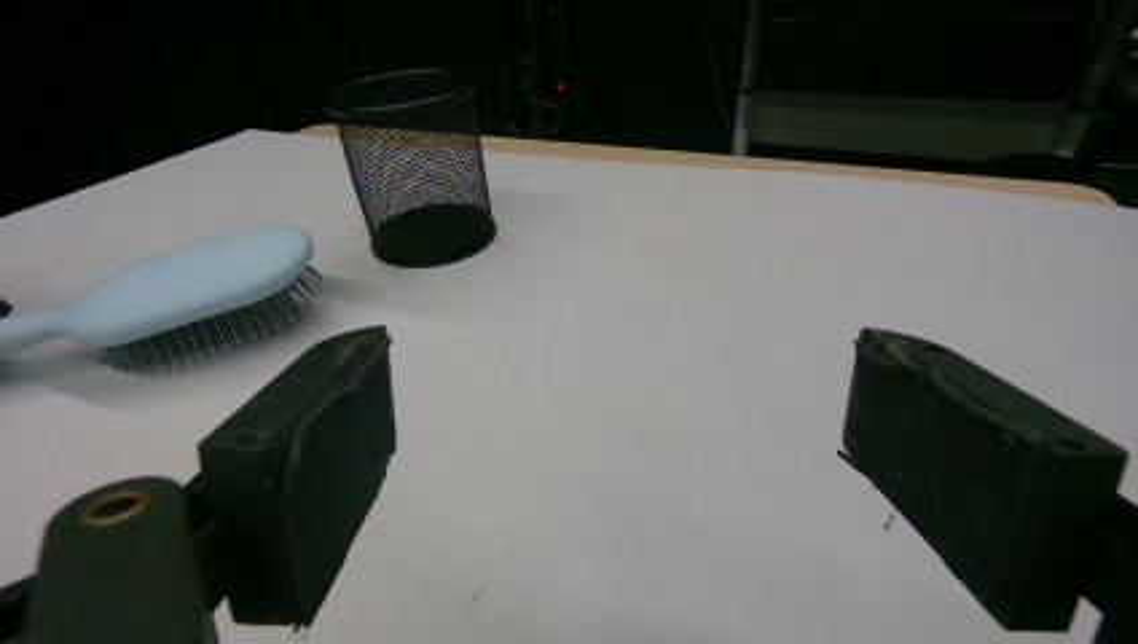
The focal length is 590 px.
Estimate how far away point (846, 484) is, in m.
0.208
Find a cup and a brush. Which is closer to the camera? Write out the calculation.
Cup: at (403, 114), depth ≈ 30.7 cm
Brush: at (216, 293), depth ≈ 27.2 cm
Depths: 27.2 < 30.7
Closer to the camera: brush
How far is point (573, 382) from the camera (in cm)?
26.4
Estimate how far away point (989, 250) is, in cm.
33.7
